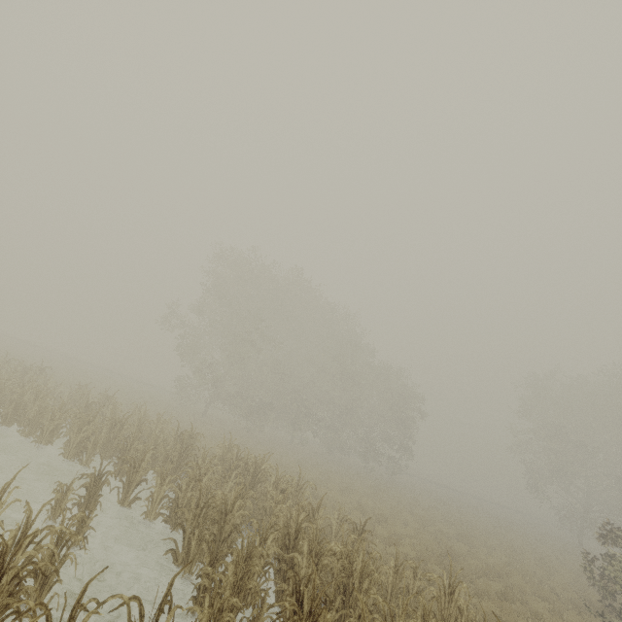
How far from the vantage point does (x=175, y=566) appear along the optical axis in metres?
6.80

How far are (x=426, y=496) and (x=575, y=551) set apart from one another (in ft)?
40.0

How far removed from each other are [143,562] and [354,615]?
490 centimetres

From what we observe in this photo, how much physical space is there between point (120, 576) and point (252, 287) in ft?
79.1

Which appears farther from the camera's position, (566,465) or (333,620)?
(566,465)

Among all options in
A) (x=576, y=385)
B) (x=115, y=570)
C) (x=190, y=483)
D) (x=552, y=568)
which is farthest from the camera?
(x=576, y=385)

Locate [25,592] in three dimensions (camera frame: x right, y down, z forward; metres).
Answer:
(-3.52, 3.47, 3.84)

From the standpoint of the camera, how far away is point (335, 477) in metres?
22.0

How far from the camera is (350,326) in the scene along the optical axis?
109 ft

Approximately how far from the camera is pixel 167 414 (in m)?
23.9

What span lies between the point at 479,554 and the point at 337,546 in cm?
1237

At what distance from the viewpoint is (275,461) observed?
19578 mm

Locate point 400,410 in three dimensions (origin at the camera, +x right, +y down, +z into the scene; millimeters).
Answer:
(9074, 10055, 31391)

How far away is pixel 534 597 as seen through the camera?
11.4m

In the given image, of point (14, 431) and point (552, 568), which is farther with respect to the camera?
point (552, 568)

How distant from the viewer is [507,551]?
16.9m

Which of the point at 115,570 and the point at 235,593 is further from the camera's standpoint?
the point at 115,570

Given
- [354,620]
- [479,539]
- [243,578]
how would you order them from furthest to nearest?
[479,539], [243,578], [354,620]

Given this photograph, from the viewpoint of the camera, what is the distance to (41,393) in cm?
1316
